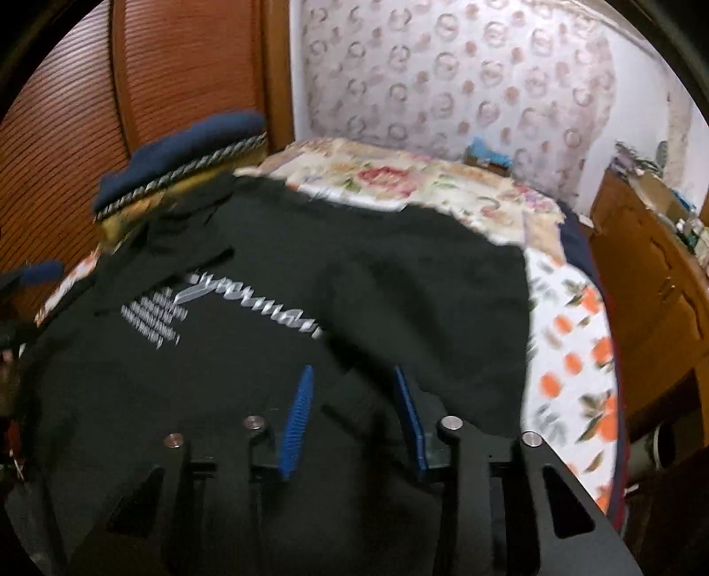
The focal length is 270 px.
Question: What distance separates the black shirt @ (266,355) from the camera? (Unit: centimeters) No need to be exact. Just the number.
Answer: 19

Question: What distance separates the point at (340,153) from the camera? (Unit: centimeters) No need to be exact. Just the number.
Answer: 123

Question: What distance separates the orange-print bedsheet @ (572,355) from the camera? (Unit: centimeters) No need to be exact. Just the number.
Answer: 19

Question: What distance separates the point at (580,253) from the camera? (Unit: centimeters) No need to be exact. Just the number.
Answer: 77

Question: What distance separates the point at (377,73) from the camera? (Unit: centimeters) No need to be exact. Just the number.
Answer: 150

Question: What distance separates the point at (310,272) from the camera? (Unit: centimeters) No need to be exact. Just the number.
Answer: 24

Question: whether the point at (168,200) is farther from the viewer than the point at (145,144)
(Y/N)
Answer: N

